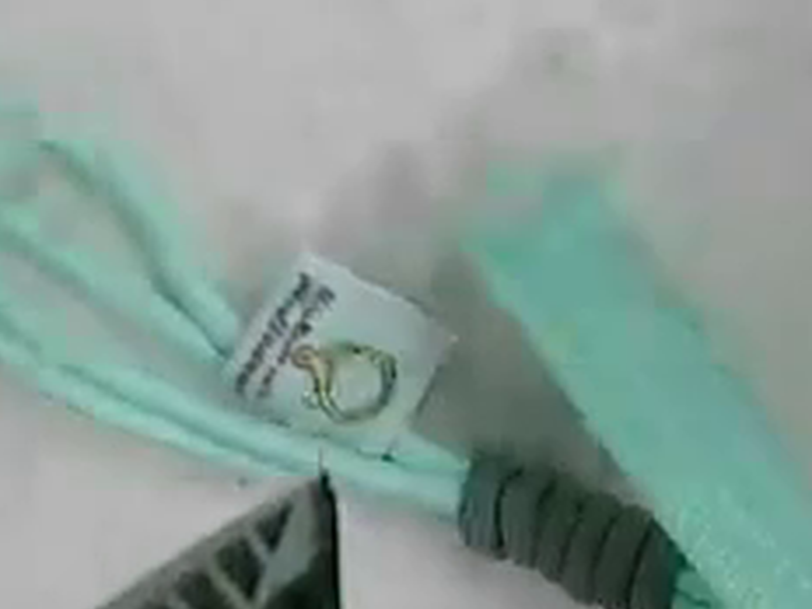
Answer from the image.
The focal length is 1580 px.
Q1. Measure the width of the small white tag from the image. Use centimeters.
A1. 3.0

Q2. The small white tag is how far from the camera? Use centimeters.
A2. 25.2

